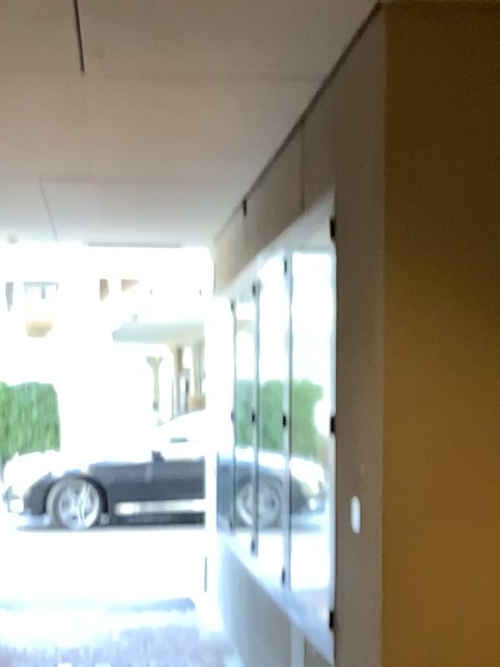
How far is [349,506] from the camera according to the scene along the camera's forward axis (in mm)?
4208

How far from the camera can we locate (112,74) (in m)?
4.43

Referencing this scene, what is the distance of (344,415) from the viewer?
14.0 feet

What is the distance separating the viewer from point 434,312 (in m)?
3.75

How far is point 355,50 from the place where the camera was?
4.04 meters

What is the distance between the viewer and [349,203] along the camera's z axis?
4.21 m
